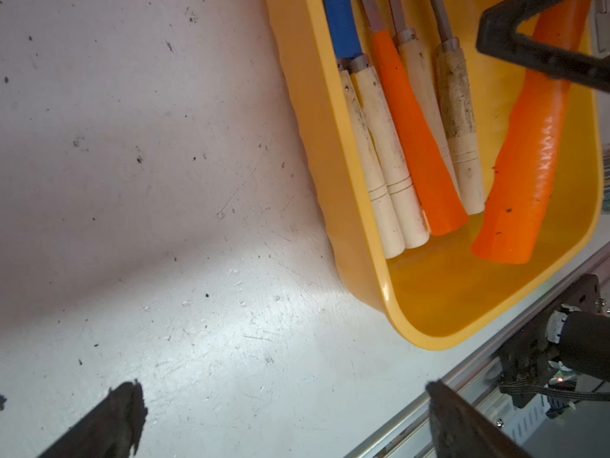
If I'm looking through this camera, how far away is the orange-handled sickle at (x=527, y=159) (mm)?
171

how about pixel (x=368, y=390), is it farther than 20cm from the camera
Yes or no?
yes

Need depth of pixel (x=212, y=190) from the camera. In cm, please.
17.9

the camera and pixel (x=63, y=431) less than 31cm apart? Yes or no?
yes

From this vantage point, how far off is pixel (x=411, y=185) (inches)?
8.8

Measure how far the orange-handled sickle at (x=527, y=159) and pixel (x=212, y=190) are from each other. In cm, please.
17.9

